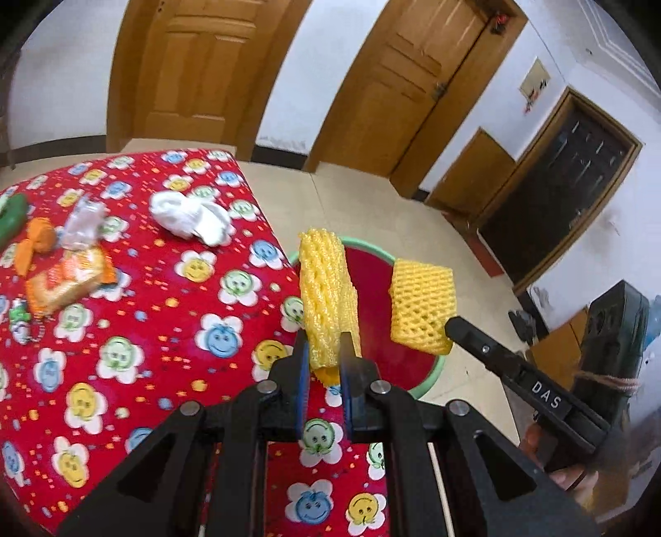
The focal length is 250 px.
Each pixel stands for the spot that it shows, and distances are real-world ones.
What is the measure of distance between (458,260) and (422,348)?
1800mm

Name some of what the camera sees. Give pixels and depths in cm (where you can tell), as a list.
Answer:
- yellow foam net [324,298]
- red flower-print cloth [136,322]: 15.6 cm
- dark doorway [566,193]
- bench [165,330]: 16.5 cm
- low wooden panel [471,169]: 184.6 cm

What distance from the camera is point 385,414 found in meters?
0.066

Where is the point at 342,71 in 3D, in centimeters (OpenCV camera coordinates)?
(8.3, -112.0, 108.5)

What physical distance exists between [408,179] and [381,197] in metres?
0.378

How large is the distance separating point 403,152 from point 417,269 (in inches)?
81.90

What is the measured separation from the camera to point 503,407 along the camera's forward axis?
3.216ft

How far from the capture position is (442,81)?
1.400 metres

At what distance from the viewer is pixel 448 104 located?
148.1 centimetres

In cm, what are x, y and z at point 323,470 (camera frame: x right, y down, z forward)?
(-0.3, 14.3, 14.3)

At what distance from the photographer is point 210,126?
4.303 feet

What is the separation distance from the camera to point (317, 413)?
17.2 centimetres

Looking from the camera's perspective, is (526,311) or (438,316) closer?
(438,316)

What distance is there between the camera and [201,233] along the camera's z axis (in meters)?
0.217

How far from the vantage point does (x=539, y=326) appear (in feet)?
5.249

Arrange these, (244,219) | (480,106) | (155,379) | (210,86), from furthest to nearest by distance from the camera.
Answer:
(480,106)
(210,86)
(244,219)
(155,379)

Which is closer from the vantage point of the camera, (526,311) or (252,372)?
(252,372)

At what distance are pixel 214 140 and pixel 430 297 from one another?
67.70 inches
